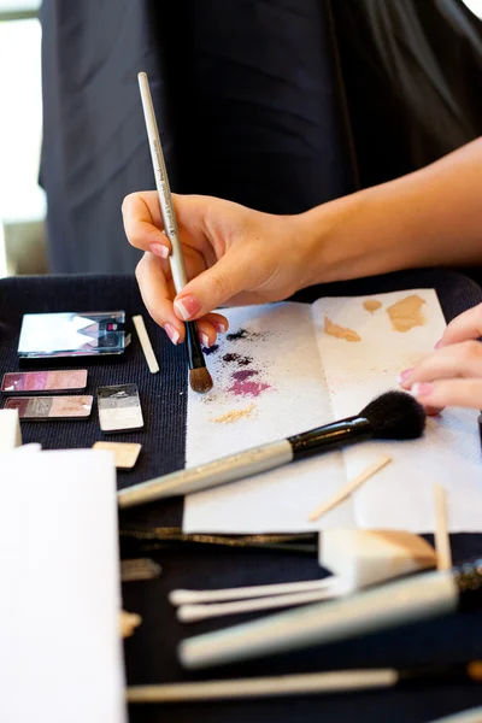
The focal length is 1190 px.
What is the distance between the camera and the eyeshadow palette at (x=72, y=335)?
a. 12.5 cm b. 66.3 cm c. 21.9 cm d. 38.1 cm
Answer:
b
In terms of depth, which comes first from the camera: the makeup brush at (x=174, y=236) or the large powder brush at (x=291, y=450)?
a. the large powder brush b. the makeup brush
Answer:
a
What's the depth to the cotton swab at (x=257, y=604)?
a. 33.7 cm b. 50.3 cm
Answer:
b
